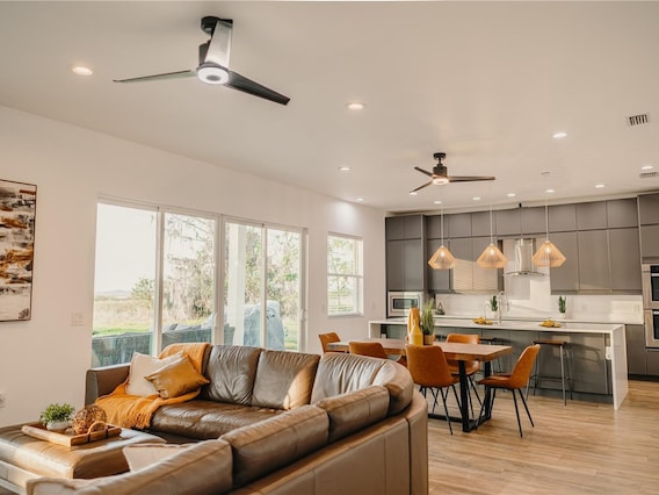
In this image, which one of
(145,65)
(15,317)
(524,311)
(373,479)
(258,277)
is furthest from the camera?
(524,311)

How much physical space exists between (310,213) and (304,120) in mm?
3227

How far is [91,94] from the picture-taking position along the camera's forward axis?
398 cm

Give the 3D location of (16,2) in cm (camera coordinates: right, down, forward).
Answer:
(-165, -129, 270)

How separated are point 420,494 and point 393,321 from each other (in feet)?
15.6

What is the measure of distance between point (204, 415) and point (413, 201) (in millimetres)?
5696

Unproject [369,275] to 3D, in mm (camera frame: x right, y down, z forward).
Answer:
(729, 516, 9060)

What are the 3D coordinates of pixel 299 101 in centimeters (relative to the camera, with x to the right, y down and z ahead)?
(-24, -117, 404)

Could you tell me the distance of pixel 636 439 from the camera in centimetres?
441

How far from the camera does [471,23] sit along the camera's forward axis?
281 cm

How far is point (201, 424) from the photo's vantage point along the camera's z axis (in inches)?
143

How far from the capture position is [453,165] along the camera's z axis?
6.04m

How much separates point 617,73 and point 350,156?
2.83m

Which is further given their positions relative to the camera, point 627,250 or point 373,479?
point 627,250

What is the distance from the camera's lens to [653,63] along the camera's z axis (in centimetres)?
328

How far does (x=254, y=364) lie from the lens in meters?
4.17

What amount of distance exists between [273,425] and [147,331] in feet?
12.9

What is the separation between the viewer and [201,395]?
4.30 metres

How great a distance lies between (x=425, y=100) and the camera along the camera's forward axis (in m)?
3.99

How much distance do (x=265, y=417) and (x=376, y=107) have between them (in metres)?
2.58

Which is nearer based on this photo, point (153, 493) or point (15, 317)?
point (153, 493)

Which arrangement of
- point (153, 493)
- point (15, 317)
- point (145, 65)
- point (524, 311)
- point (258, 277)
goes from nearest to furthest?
point (153, 493) → point (145, 65) → point (15, 317) → point (258, 277) → point (524, 311)

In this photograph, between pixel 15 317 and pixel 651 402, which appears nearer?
pixel 15 317
